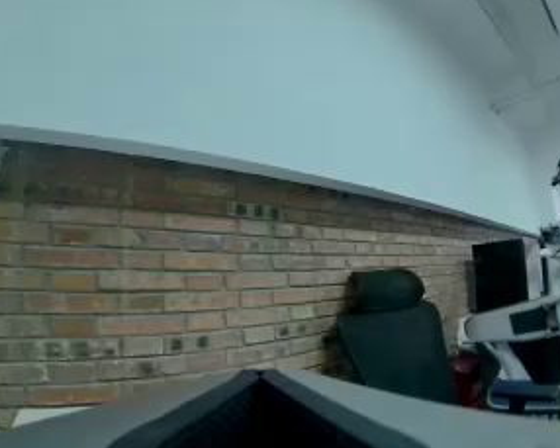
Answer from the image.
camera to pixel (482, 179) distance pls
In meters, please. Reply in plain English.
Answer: Somewhere near 1.991 metres.
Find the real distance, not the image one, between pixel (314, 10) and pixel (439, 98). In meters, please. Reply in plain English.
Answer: That's roughly 1.091 metres.
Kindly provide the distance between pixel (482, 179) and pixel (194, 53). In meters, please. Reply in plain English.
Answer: Just about 2.144 metres.
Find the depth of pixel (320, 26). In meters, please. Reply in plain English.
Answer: Close to 1.135 metres.
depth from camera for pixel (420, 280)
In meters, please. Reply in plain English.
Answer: 1.175 metres from the camera.
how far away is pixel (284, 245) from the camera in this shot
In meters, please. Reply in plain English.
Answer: I'd say 1.021 metres.
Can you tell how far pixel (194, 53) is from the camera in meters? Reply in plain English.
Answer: 0.761 metres.
